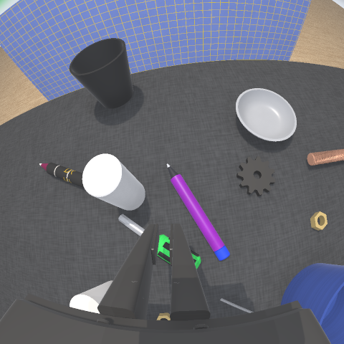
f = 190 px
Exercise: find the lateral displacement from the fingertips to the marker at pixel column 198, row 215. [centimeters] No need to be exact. right 3 centimeters
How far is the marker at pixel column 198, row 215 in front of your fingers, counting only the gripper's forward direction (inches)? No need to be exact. 2 inches
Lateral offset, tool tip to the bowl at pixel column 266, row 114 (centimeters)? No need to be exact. right 13 centimeters
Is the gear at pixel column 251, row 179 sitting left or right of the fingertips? right
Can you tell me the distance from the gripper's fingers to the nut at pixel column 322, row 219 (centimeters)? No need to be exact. 19 centimeters
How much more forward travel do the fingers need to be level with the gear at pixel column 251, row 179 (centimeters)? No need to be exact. 7 centimeters
